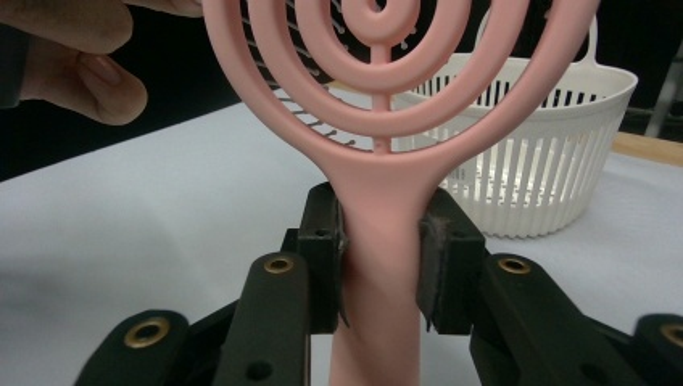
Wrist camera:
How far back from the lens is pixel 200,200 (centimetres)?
About 35.2 cm from the camera.

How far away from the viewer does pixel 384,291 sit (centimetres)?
Approximately 8.8 cm.

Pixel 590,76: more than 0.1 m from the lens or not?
Yes.

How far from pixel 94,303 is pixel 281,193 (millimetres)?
Somewhere around 170 mm.

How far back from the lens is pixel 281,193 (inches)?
That's 13.5 in.

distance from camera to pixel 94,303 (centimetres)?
Pixel 94,303 sits about 24.9 cm away.

